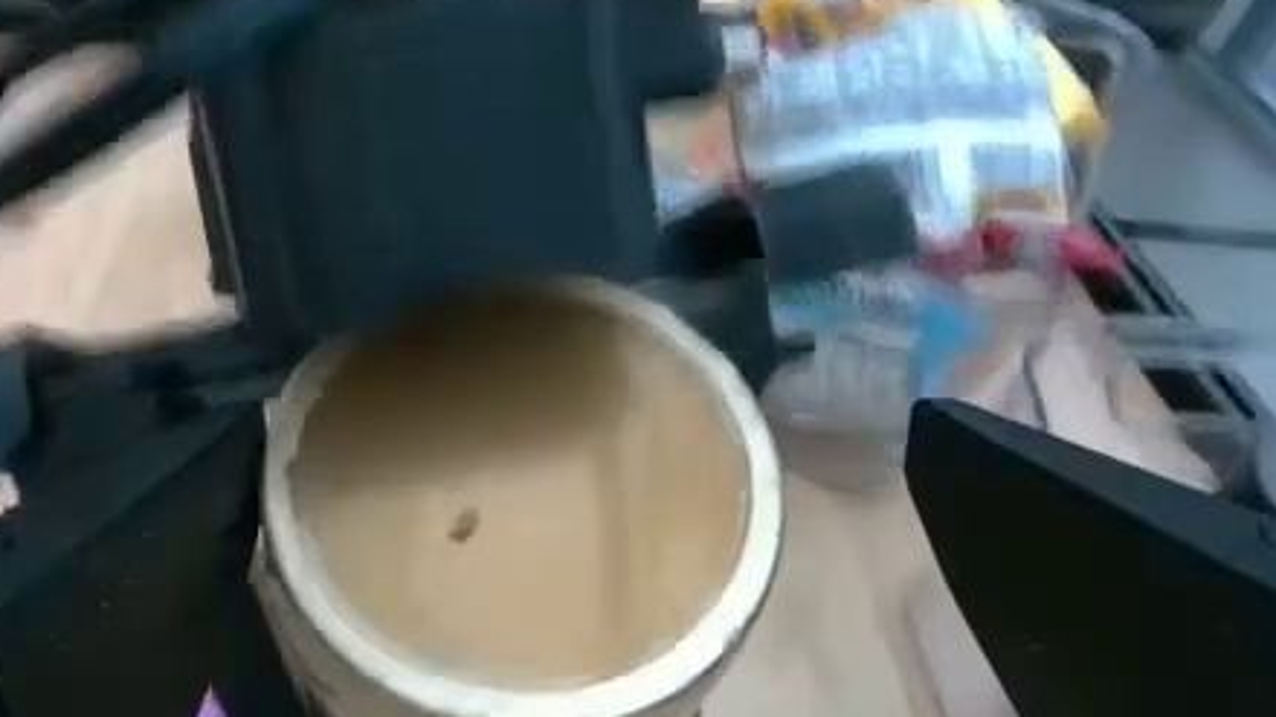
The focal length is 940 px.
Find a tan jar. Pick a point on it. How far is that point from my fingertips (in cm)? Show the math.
Where the fingertips would meet: pixel (590, 438), depth: about 10.9 cm
Tan jar: pixel (520, 509), depth: about 10.6 cm
Ahead = object depth - fingertip depth = 10.6 - 10.9 = -0.3 cm
Right of the fingertips: about -0.8 cm
Down from the fingertips: about 0.8 cm
Distance = sqrt(ahead^2 + right^2 + down^2) = sqrt((-0.3)^2 + (-0.8)^2 + 0.8^2) = 1.2 cm
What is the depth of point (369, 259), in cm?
9.8
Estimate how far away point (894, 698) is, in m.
0.282
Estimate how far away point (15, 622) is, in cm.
6.1
